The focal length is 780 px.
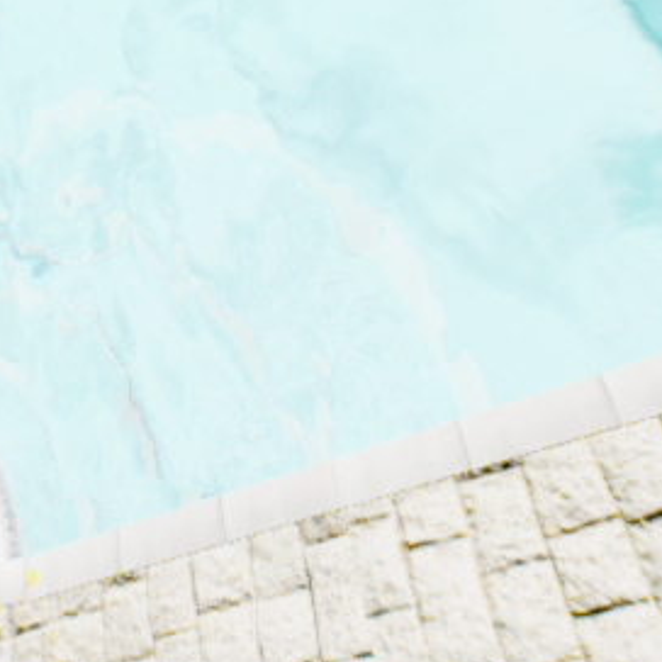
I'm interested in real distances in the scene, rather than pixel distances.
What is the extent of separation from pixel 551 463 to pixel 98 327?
453cm

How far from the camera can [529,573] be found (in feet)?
14.7

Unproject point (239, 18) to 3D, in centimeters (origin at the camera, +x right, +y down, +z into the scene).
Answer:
(-128, -436, 1025)

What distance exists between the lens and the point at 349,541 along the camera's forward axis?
493 centimetres

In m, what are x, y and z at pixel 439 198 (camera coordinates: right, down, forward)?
(1.05, -1.37, 7.82)

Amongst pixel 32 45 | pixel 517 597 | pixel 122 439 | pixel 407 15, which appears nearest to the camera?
pixel 517 597

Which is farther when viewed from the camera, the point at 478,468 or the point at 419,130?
the point at 419,130

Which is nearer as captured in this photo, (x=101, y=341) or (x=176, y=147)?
(x=101, y=341)

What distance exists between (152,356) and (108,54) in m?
6.02

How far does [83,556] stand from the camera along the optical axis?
5.63 meters

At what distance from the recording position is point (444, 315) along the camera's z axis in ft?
24.1

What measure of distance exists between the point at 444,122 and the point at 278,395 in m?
3.42

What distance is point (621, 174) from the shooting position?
711 cm

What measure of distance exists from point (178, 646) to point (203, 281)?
355cm

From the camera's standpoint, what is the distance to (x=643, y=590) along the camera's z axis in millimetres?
4259

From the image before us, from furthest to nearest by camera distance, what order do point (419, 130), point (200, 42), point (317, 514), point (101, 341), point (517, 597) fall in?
point (200, 42)
point (419, 130)
point (101, 341)
point (317, 514)
point (517, 597)

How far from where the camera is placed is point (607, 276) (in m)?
6.85

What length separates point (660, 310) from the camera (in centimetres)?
657

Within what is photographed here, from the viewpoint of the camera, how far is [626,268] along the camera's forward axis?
6.80 meters

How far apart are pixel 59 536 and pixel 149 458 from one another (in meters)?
0.92

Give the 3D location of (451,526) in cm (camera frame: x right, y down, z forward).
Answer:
(66, 107, 472)

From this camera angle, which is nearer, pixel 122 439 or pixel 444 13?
pixel 122 439

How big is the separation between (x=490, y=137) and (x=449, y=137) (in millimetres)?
435
